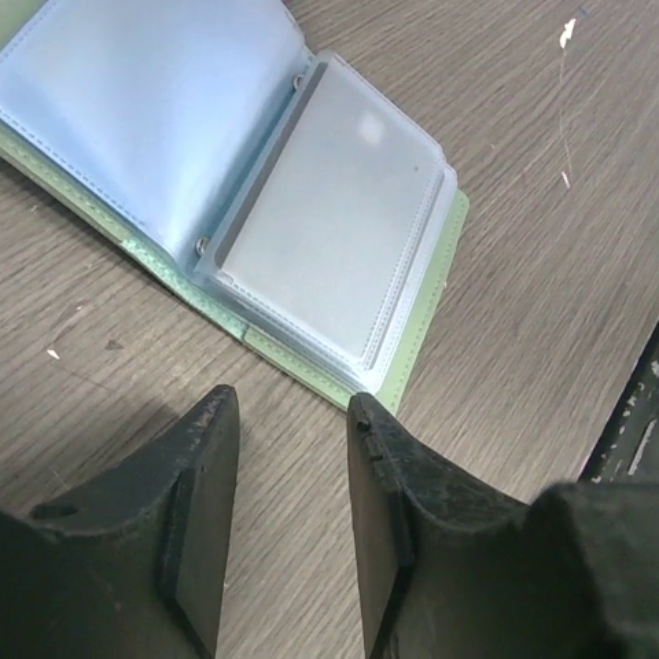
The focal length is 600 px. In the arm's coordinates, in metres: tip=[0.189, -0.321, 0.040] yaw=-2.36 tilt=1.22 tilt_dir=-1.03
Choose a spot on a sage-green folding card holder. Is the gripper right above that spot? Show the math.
Sage-green folding card holder: pixel (319, 282)
Spot straight below the gripper: (241, 416)
Error right in the image ≈ 0.015 m
Error up in the image ≈ 0.038 m
Image right, in the arm's axes = (cos(yaw), sin(yaw)) = (cos(-2.36), sin(-2.36)) = (-0.710, -0.704)
Image up, in the arm's axes = (-sin(yaw), cos(yaw)) = (0.704, -0.710)
Move = error right × image right + error up × image up = 0.015 × (-0.710, -0.704) + 0.038 × (0.704, -0.710) = (0.016, -0.038) m
Target = tip + move = (0.189, -0.321) + (0.016, -0.038) = (0.205, -0.359) m
Distance to move = √(0.016² + (-0.038)²) = 0.041 m
Lined up (within 0.02 m)? 0.041 ≥ 0.02, so no
